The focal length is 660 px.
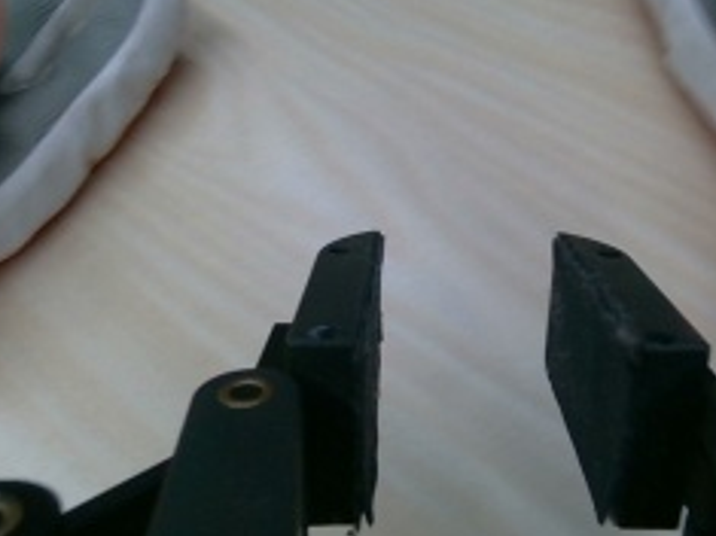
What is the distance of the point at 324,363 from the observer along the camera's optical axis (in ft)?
0.24

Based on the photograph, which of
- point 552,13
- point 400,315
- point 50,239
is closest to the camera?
point 400,315

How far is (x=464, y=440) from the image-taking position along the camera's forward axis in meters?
0.15

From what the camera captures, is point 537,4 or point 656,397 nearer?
point 656,397

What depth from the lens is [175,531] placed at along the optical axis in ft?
0.17

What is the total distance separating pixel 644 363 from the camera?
68 mm

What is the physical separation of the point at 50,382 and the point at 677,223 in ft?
0.55

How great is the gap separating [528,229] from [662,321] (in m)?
0.11

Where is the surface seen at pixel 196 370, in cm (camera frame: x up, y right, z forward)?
(-2.5, -3.9, 16.7)

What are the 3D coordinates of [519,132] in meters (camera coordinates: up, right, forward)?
(0.040, 0.048, 0.192)

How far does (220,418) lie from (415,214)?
0.12m

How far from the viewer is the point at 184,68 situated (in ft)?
0.71

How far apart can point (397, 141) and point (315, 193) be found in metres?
0.03

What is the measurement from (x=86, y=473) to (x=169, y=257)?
0.187ft

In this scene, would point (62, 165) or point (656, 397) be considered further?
point (62, 165)

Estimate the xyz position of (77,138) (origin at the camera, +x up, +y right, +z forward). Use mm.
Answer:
(36, -78, 189)

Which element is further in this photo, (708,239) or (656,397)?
(708,239)

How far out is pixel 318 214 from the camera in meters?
0.18

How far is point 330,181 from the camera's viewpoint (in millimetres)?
190

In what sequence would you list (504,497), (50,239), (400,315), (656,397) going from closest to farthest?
(656,397), (504,497), (400,315), (50,239)

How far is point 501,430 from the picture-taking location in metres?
0.15

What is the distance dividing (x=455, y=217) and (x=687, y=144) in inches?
2.84

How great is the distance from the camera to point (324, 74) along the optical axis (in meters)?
0.21
